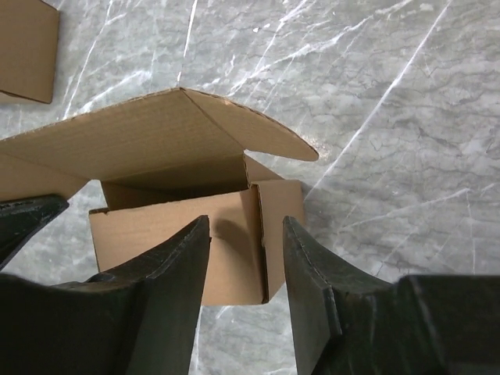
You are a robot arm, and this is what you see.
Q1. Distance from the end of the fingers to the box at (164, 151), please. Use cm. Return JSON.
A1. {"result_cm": 5.4}

